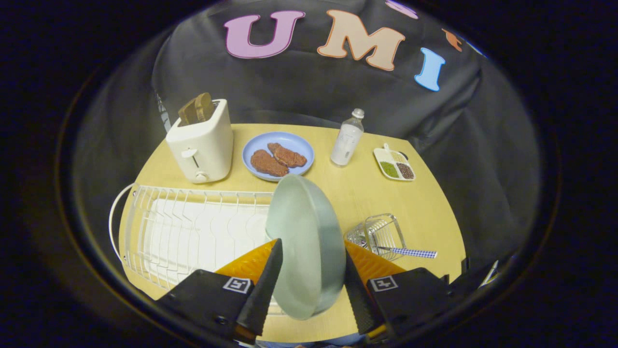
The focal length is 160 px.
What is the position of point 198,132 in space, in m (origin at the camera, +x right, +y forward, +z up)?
(-0.235, 0.248, 0.114)

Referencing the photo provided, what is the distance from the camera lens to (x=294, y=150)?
1.621 feet

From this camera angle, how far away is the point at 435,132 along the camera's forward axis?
0.723 m

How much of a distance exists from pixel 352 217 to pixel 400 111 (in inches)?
27.24

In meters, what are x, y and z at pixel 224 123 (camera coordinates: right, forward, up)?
(-0.235, 0.346, 0.174)

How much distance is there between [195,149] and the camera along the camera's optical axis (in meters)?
0.265

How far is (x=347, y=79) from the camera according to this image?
544mm

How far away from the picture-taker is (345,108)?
0.681 metres

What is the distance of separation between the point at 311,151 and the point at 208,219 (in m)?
0.356

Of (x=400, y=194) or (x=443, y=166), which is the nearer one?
(x=400, y=194)

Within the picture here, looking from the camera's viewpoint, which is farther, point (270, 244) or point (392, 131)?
point (392, 131)

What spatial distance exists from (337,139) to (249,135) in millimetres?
328

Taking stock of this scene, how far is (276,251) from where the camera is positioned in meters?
0.118

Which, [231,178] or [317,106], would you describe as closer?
[231,178]

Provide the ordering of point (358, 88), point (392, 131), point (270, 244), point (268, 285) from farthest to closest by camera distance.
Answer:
point (392, 131) > point (358, 88) > point (270, 244) > point (268, 285)

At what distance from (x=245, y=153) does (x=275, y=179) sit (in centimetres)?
14.5

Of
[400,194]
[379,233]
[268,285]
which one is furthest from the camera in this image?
[400,194]

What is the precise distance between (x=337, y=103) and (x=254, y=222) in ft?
2.208

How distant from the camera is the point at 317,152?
1.705ft

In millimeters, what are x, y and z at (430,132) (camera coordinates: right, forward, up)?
(730, 735, 341)

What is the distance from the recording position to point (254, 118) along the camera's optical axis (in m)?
0.695

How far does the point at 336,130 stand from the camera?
658 millimetres

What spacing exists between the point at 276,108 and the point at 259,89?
0.137 meters
